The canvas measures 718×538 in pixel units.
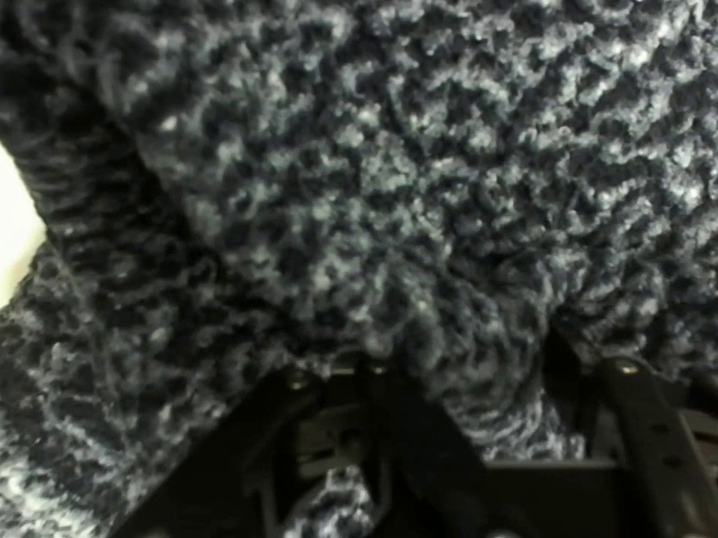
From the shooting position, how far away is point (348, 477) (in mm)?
166

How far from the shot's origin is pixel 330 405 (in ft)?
0.389

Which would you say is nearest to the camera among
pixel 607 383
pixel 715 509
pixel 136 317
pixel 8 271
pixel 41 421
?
pixel 715 509

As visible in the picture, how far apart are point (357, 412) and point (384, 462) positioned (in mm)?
15

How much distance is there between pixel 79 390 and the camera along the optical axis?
7.53 inches

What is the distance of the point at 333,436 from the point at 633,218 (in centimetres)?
10.8

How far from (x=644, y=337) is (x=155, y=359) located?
0.141m

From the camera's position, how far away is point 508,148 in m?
0.151

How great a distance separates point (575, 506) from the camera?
0.283 ft

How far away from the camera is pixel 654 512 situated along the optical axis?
0.244ft

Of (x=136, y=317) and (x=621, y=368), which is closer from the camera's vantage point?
(x=621, y=368)

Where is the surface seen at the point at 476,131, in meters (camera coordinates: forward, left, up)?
(0.148, -0.032, 0.037)

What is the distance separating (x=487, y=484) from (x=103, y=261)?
0.388 feet

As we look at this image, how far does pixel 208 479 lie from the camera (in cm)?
9.0

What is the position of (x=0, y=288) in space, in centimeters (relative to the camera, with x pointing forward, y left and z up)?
(24.1, 15.6, -0.8)

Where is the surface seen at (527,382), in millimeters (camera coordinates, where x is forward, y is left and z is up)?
(151, -47, -32)

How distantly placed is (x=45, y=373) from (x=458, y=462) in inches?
6.51

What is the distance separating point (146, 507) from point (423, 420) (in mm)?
47

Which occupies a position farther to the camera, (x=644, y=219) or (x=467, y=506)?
(x=644, y=219)

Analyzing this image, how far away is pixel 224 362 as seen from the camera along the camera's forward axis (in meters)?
0.150

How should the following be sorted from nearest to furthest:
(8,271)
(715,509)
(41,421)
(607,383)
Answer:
(715,509) < (607,383) < (41,421) < (8,271)

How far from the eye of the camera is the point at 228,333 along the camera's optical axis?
5.89 inches

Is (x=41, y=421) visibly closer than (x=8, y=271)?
Yes
